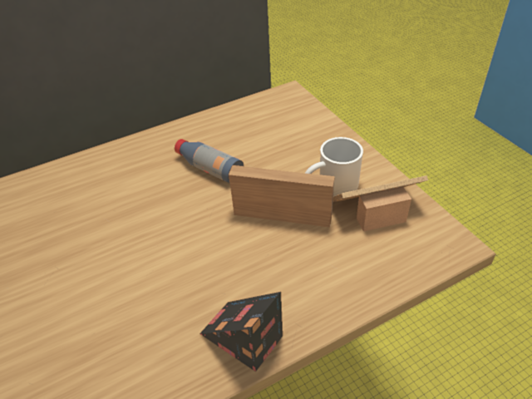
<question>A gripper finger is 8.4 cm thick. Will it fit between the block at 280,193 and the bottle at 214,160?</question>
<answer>no</answer>
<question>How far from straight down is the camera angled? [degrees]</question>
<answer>roughly 46°</answer>
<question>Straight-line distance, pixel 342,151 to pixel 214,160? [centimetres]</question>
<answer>roughly 23.0 cm</answer>
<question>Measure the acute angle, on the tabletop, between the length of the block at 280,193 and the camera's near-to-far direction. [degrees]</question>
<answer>roughly 75°</answer>
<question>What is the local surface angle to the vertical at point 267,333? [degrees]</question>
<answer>roughly 0°</answer>
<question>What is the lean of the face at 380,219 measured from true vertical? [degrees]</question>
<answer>roughly 0°</answer>
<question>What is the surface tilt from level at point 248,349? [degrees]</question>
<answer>roughly 90°</answer>
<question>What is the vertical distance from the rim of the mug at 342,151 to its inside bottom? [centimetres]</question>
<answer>roughly 7.4 cm</answer>
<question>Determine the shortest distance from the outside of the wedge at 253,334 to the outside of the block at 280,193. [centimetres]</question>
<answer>roughly 17.1 cm</answer>
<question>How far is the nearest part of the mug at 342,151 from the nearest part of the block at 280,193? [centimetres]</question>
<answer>roughly 3.3 cm</answer>
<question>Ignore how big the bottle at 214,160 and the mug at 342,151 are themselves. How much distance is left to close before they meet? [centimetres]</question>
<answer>roughly 12.3 cm</answer>
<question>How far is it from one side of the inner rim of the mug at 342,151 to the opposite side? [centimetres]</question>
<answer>roughly 6.5 cm</answer>
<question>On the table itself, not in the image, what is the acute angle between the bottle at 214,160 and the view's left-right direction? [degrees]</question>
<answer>roughly 36°</answer>
